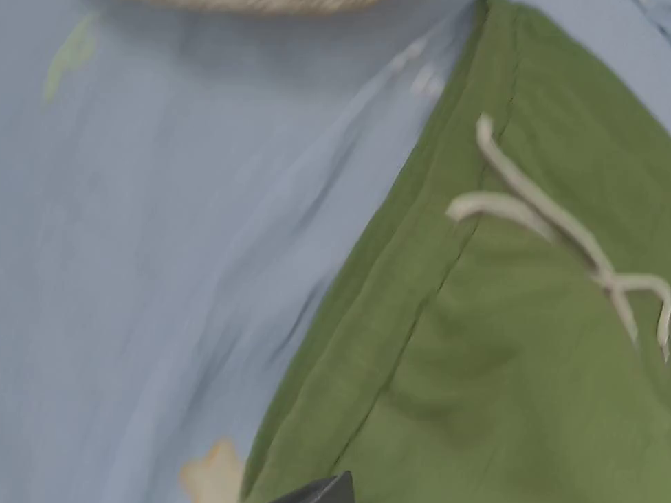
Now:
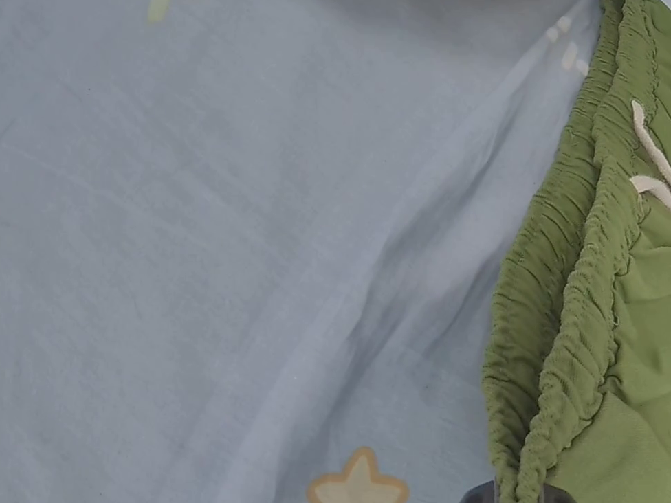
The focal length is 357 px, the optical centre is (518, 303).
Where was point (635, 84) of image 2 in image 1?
[484, 101]
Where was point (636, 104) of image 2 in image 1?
[484, 121]
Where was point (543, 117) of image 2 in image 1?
[385, 141]
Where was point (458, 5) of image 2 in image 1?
[306, 45]
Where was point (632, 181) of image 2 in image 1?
[458, 202]
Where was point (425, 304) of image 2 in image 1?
[263, 321]
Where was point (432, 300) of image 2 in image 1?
[269, 318]
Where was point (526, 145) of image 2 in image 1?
[364, 170]
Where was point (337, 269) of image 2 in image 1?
[188, 297]
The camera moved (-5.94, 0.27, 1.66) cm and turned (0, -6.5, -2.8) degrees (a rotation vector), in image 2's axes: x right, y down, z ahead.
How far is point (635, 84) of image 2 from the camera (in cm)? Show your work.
Match in image 1: (484, 101)
Lens distortion: too large to triangulate
Depth: about 17.6 cm
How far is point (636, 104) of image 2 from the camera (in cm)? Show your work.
Match in image 1: (484, 121)
Lens distortion: too large to triangulate
Depth: about 17.2 cm
